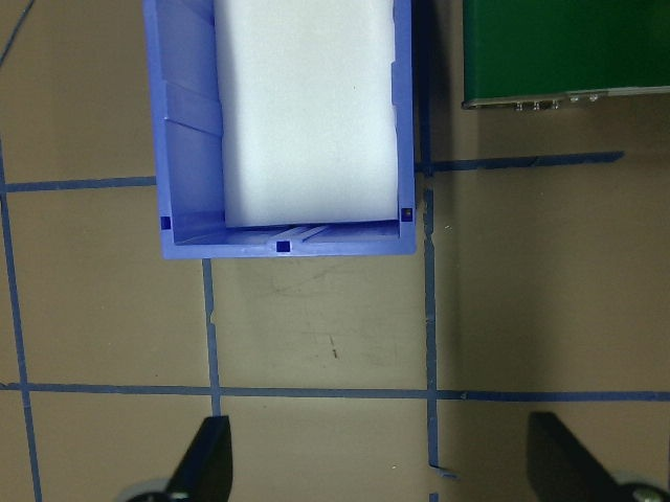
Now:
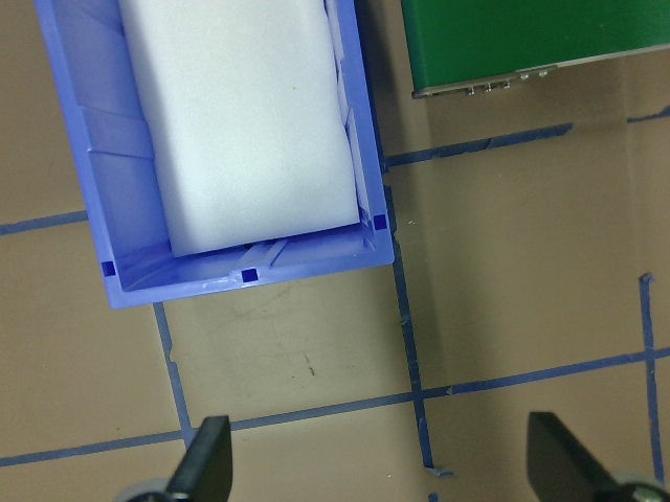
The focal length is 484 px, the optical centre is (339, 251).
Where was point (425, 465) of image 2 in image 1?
[430, 464]
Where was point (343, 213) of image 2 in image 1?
[383, 208]
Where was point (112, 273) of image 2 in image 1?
[168, 227]
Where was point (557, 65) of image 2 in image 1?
[608, 91]
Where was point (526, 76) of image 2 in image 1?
[575, 99]
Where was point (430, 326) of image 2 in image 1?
[453, 330]
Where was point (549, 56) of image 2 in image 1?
[600, 82]
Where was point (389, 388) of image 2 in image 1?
[406, 382]
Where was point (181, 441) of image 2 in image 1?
[209, 398]
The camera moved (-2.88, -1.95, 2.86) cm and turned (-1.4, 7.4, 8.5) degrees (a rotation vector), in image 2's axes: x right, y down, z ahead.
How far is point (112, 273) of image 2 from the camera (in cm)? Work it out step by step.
Same point in image 1: (168, 227)
Lens distortion: small
With the camera's turn undone = (168, 227) rotated by (1.4, -7.4, -8.5) degrees = (91, 245)
Disparity in y = 245 − 273 = -28 px
Pixels from centre = 245 − 251 = -6 px
Depth = (focal length × move down − pixels from centre × move ahead) ÷ disparity = (484 × (-1.95) − (-6) × 2.86) ÷ (-28) = (-943.8 − (-17.16)) ÷ (-28) = -926.64 ÷ (-28) = 33.1 cm
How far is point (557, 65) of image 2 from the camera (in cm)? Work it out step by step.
Same point in image 1: (608, 91)
Lens distortion: small
With the camera's turn undone = (608, 91) rotated by (1.4, -7.4, -8.5) degrees = (508, 55)
Disparity in x = 508 − 557 = -49 px
Pixels from centre = 508 − 339 = 169 px
Depth = (focal length × move right − pixels from centre × move ahead) ÷ disparity = (484 × (-2.88) − 169 × 2.86) ÷ (-49) = (-1393.92 − 483.34) ÷ (-49) = -1877.26 ÷ (-49) = 38.3 cm
